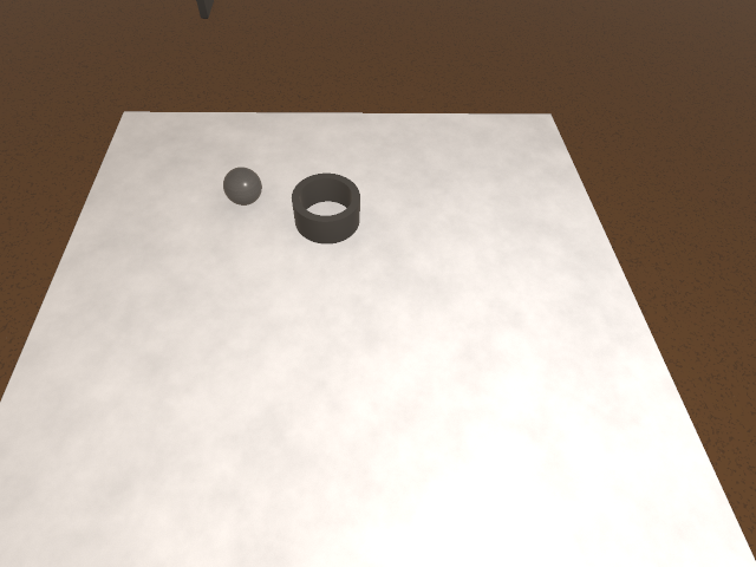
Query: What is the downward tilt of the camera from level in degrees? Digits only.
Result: 55
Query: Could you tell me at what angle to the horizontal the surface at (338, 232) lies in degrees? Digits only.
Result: 90
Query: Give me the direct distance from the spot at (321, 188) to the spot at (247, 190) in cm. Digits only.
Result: 11.0
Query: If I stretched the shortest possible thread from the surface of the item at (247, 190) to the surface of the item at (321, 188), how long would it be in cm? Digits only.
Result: 5.6
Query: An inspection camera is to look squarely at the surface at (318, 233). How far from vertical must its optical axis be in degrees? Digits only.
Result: 90
